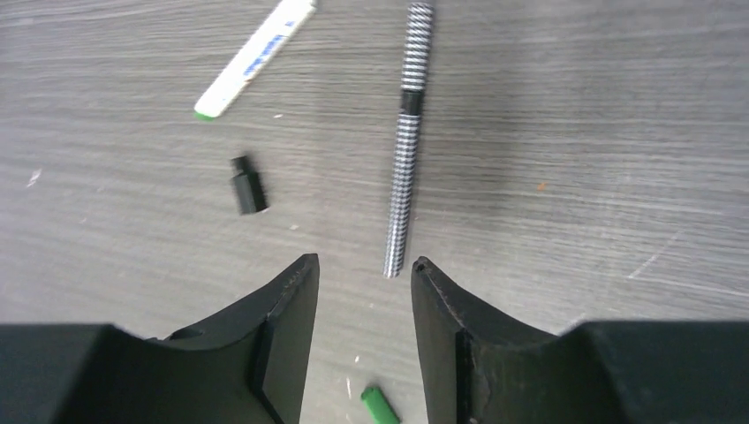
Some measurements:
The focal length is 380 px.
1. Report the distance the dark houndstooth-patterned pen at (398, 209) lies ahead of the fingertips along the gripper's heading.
4.2 centimetres
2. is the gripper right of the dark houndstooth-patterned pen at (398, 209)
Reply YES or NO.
NO
